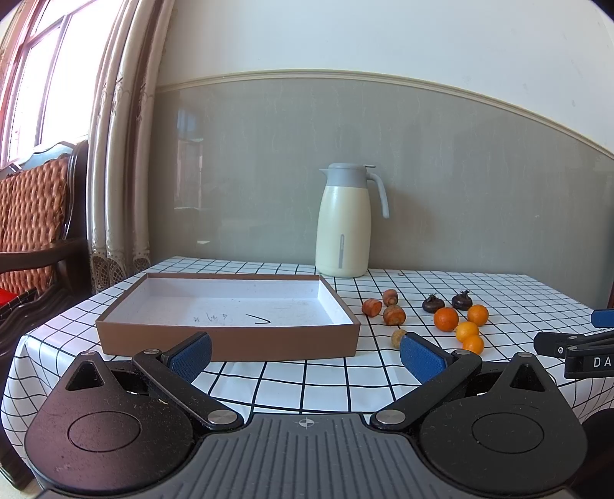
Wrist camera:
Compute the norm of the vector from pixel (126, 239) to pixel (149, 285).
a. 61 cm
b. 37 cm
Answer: b.
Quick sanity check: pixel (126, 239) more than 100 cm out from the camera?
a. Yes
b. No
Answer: b.
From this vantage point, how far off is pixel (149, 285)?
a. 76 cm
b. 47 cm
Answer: b.
